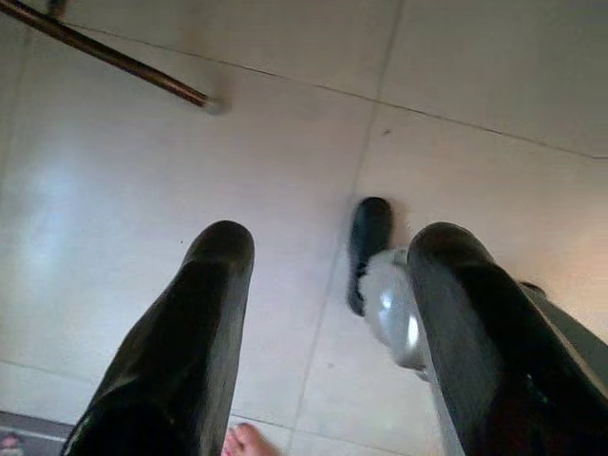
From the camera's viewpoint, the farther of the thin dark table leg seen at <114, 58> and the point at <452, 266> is the thin dark table leg seen at <114, 58>.
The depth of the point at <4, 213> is 660 mm.
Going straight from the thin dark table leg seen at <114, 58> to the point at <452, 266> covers 526 mm.
